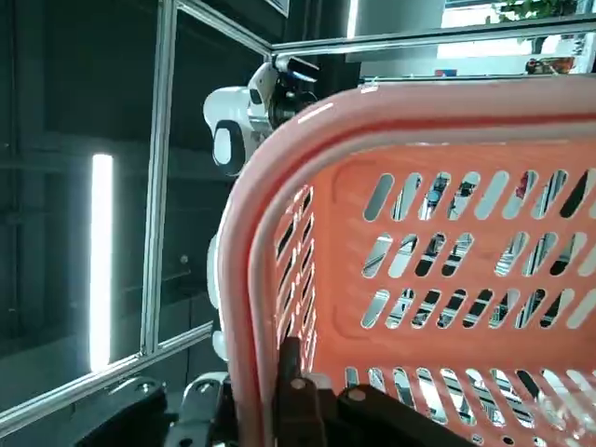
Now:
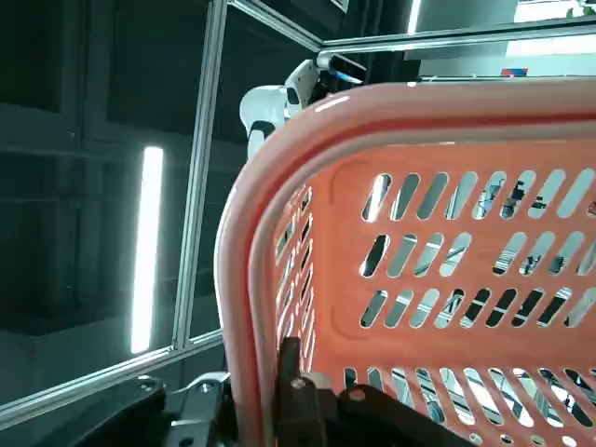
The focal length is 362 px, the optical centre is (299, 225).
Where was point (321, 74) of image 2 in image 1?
[280, 76]
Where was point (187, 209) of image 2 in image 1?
[148, 213]
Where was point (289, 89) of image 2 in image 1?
[251, 90]
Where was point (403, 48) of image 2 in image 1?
[347, 51]
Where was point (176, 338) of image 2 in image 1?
[144, 344]
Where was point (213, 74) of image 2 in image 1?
[167, 77]
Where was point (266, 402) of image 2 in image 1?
on the gripper
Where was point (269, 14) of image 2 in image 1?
[217, 18]
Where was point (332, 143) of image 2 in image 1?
moved
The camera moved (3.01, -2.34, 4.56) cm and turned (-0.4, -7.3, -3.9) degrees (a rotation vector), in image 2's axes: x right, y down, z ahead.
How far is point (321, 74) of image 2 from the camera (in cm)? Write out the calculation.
Match in image 1: (280, 76)
Lens distortion: small
Corrected for the turn = (280, 76) rotated by (0.4, 7.3, 3.9) degrees = (337, 73)
Disparity in x = 337 − 321 = 16 px
Pixels from centre = 337 − 299 = 38 px
Depth = (focal length × move right − pixels from centre × move ahead) / disparity = (362 × 3.01 − 38 × 4.56) / 16 = (1089.62 − 173.28) / 16 = 916.34 / 16 = 57.3 cm
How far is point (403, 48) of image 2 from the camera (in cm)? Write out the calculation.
Match in image 1: (347, 51)
Lens distortion: small
Corrected for the turn = (347, 51) rotated by (0.4, 7.3, 3.9) degrees = (408, 48)
Disparity in x = 408 − 403 = 5 px, too small to triangulate
Depth by eye ≈ 122.4 cm
